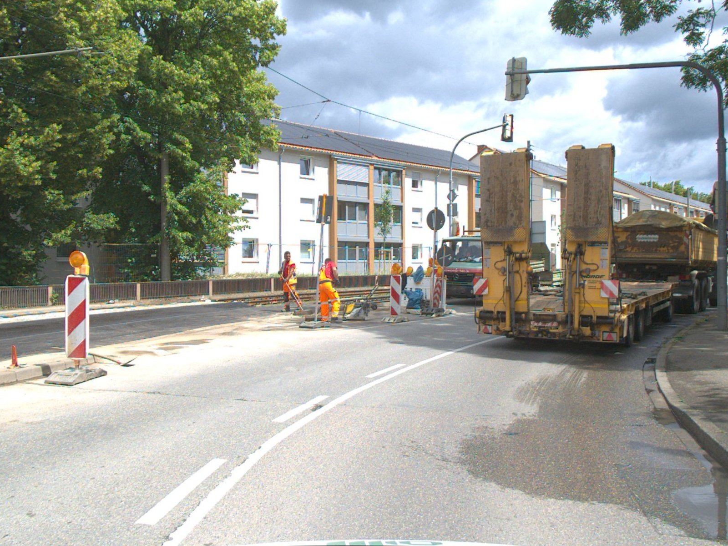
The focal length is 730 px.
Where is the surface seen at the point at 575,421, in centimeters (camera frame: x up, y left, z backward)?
(-143, -213, -749)

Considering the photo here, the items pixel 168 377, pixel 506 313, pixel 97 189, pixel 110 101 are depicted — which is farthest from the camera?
pixel 97 189

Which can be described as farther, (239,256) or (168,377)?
(239,256)

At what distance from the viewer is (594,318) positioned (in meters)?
12.4

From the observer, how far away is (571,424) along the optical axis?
7352 mm

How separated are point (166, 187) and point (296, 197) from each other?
1845 centimetres

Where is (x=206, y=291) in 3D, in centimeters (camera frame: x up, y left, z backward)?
(-70, 623, -2893)

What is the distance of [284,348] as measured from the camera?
12.9 m

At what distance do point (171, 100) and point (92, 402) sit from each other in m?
22.1

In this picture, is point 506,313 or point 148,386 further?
point 506,313

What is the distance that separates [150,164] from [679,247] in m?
21.4

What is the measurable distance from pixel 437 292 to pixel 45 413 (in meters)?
16.2

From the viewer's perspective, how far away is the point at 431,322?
1911cm

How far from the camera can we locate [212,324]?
55.6ft

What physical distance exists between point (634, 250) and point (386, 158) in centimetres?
3226

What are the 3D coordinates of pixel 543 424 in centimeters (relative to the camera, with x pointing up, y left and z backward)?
(-144, -178, -737)

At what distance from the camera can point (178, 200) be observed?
96.0ft

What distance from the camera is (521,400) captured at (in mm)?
8526

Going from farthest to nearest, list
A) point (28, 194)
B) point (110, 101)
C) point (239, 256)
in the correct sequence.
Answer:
point (239, 256)
point (110, 101)
point (28, 194)

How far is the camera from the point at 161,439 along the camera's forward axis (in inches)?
253

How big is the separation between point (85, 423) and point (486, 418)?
3963 millimetres

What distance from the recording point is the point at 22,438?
20.6ft

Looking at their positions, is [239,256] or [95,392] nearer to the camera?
[95,392]
